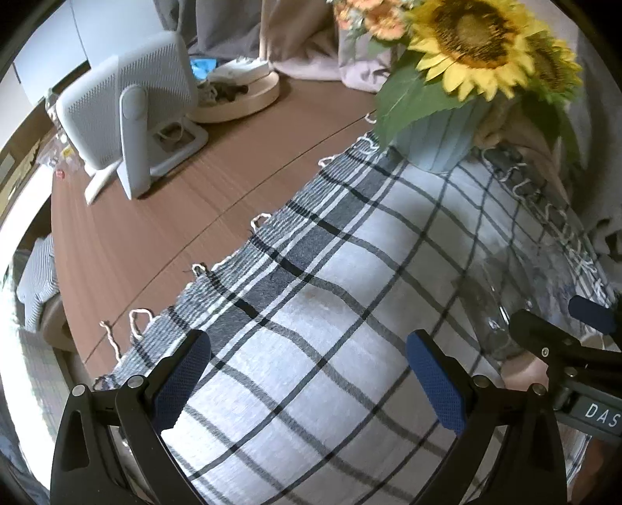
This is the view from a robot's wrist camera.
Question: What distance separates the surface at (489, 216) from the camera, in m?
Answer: 0.242 m

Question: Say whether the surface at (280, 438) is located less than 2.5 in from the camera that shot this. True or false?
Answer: false

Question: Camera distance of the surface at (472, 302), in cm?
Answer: 19.8 cm

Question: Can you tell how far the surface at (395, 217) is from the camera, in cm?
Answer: 23.4 cm

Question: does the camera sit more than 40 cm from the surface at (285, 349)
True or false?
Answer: false

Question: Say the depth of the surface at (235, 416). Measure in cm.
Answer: 15.8 cm

